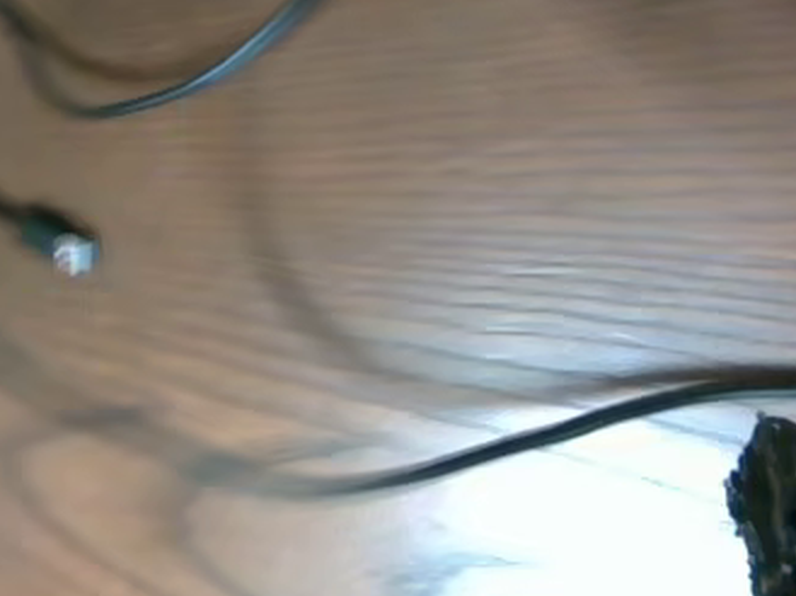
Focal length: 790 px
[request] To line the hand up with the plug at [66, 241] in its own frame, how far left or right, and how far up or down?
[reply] The gripper should go 10.1 centimeters to the left and 6.2 centimeters down.
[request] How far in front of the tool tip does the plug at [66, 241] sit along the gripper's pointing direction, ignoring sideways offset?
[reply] 20.1 centimeters ahead.
